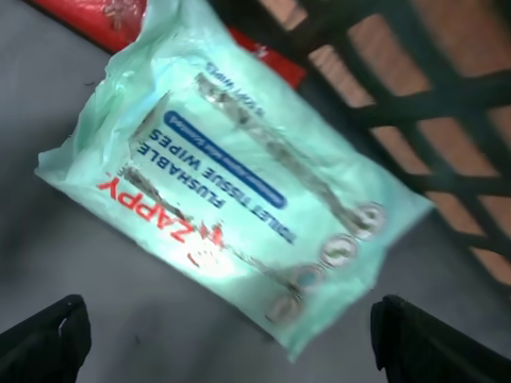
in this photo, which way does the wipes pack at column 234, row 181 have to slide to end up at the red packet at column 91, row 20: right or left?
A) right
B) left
B
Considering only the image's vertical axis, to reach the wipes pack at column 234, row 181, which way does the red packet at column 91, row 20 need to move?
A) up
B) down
B
